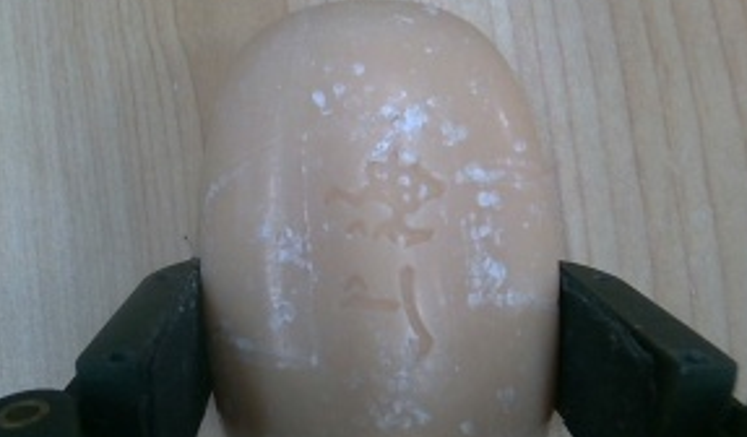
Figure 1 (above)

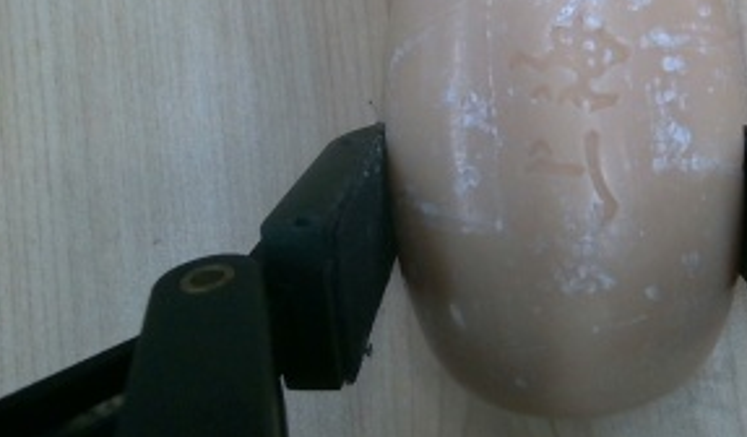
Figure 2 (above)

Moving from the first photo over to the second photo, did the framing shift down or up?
Down.
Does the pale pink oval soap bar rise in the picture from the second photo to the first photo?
No.
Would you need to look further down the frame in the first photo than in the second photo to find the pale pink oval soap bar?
Yes.
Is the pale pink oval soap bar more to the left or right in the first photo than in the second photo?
Left.
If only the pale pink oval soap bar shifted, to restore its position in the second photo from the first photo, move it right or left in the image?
Right.
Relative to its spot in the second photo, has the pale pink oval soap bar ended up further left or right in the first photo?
Left.
